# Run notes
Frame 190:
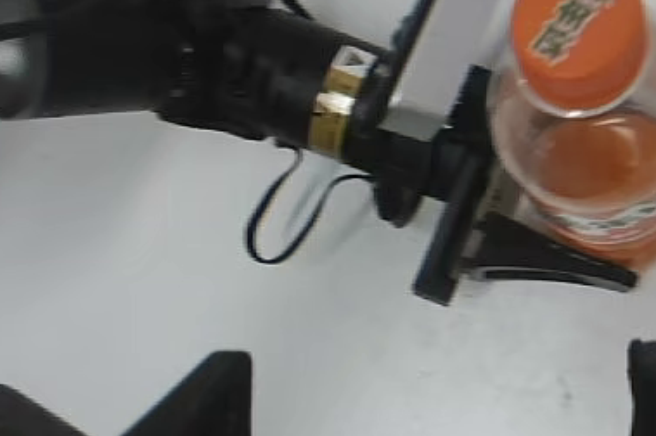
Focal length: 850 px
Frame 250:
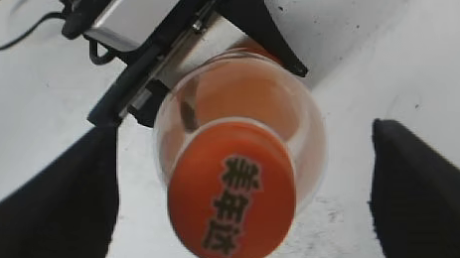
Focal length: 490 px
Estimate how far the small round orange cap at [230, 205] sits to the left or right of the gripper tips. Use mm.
Left by 4 mm.
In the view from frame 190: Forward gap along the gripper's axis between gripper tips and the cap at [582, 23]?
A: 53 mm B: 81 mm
B
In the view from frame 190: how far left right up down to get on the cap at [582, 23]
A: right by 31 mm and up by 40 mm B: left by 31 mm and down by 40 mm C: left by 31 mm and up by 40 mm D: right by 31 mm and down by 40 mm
A
